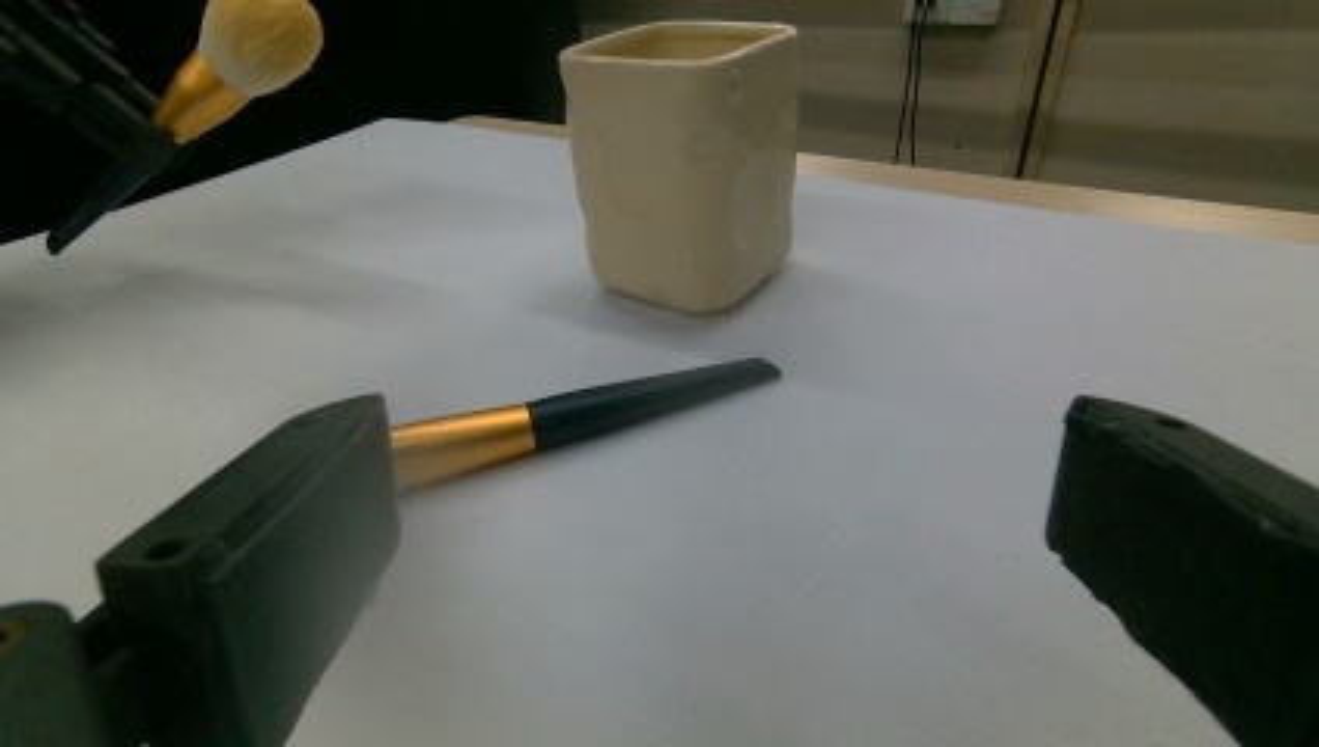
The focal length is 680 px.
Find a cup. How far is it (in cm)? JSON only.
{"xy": [679, 85], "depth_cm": 24.3}
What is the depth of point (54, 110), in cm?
30.7
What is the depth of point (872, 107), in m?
1.428
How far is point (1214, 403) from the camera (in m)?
0.231
